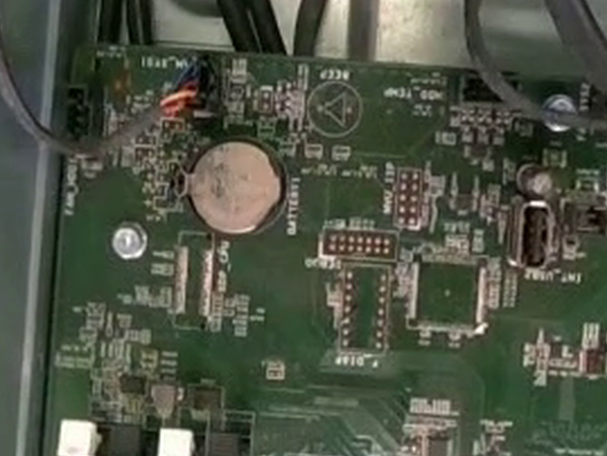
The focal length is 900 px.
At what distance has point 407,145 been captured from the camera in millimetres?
200

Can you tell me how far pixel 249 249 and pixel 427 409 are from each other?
54 millimetres

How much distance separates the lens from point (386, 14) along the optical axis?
0.21 meters

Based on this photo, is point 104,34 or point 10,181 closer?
point 10,181

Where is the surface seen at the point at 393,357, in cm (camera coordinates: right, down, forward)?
(2.1, 2.9, 20.3)

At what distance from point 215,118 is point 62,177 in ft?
0.12

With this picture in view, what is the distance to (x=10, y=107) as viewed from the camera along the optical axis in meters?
0.18

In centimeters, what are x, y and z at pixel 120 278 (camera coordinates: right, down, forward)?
(-4.1, 1.1, 20.8)

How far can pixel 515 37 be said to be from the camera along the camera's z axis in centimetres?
20.8

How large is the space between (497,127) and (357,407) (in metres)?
0.07

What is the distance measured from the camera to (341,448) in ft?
0.68

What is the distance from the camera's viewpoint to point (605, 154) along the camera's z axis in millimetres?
196

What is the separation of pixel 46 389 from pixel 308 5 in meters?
0.11

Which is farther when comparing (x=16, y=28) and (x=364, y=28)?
(x=364, y=28)

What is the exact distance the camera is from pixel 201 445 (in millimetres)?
199

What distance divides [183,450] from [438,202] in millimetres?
75

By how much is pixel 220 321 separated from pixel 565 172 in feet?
0.28

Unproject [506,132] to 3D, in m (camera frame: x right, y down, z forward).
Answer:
(0.046, -0.022, 0.197)

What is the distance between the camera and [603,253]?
0.647 feet

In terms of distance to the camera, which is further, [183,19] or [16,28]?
[183,19]

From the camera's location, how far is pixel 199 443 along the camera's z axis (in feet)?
0.65
